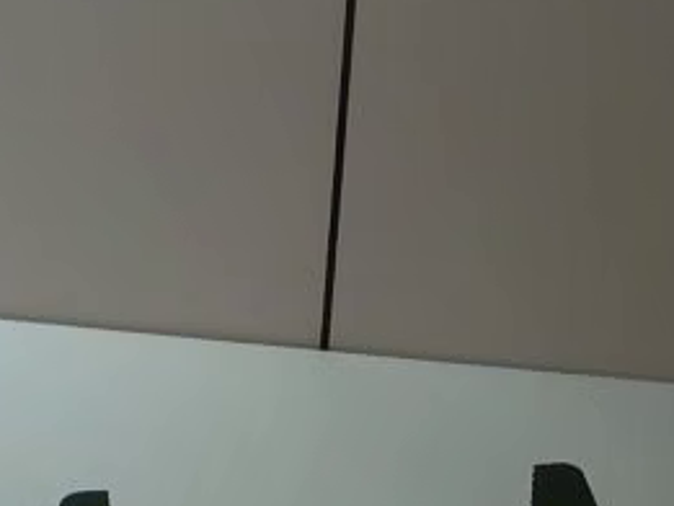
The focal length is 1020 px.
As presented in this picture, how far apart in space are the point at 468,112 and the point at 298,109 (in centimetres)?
8.6

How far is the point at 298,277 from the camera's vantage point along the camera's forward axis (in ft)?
1.85

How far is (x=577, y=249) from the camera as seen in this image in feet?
1.78

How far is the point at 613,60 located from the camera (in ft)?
1.62

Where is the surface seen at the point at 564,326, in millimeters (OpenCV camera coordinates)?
(125, 40, 568)

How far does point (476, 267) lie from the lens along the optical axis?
0.55 metres

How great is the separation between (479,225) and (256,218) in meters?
0.12

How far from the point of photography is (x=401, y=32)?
49.3 cm

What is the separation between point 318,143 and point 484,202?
92 millimetres

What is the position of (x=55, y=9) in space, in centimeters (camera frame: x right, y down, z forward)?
(-14.0, -12.2, 49.6)

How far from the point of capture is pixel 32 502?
17.96 inches

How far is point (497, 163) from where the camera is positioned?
0.52 m

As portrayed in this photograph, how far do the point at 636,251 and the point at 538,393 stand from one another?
0.09 metres

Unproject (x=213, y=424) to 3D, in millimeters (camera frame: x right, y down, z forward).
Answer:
(-62, 86, 512)

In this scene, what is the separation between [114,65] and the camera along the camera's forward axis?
1.669 feet

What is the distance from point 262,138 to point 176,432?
155 millimetres

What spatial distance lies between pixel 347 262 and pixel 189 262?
0.286 ft

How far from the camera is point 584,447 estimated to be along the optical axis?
0.52m
